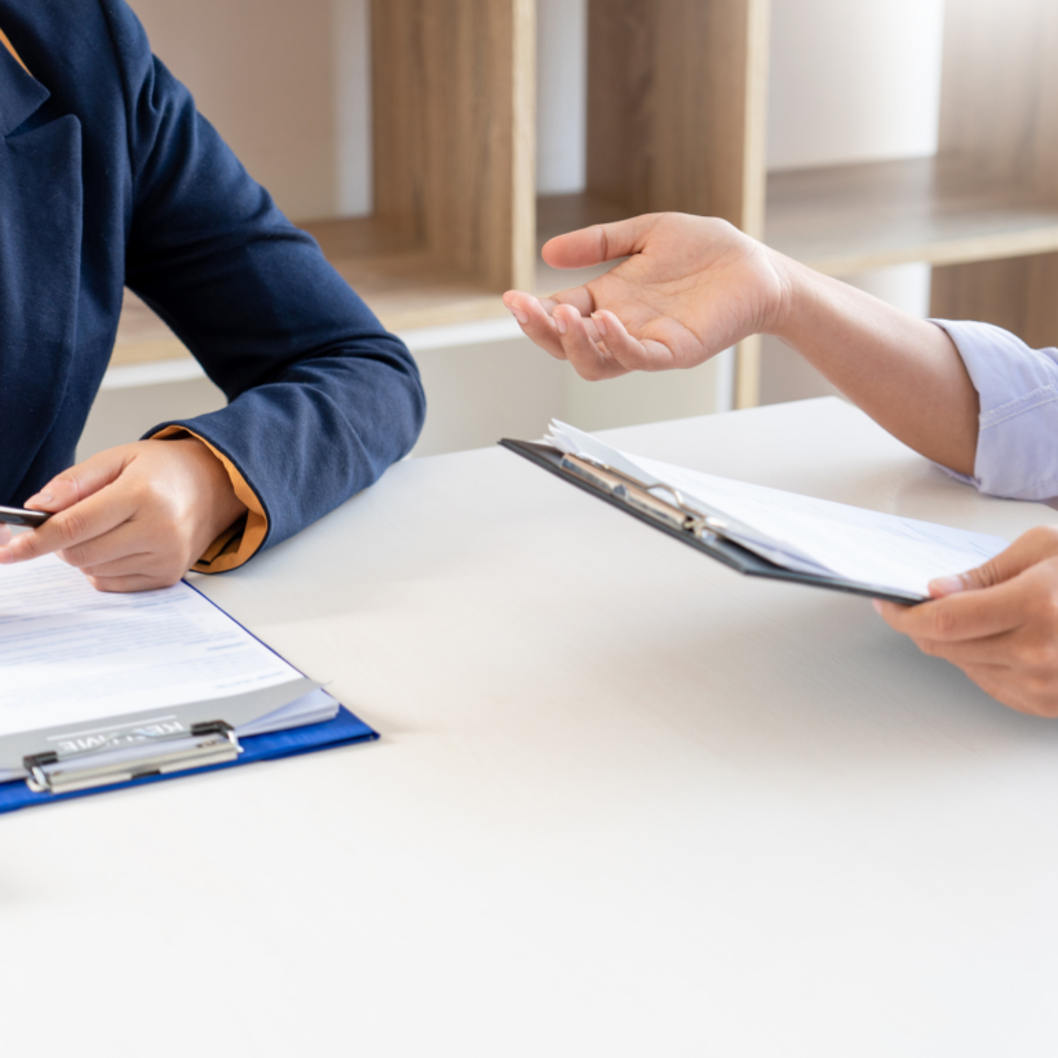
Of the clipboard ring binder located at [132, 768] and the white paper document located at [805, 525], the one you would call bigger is the white paper document.
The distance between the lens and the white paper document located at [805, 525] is 111.1 centimeters.
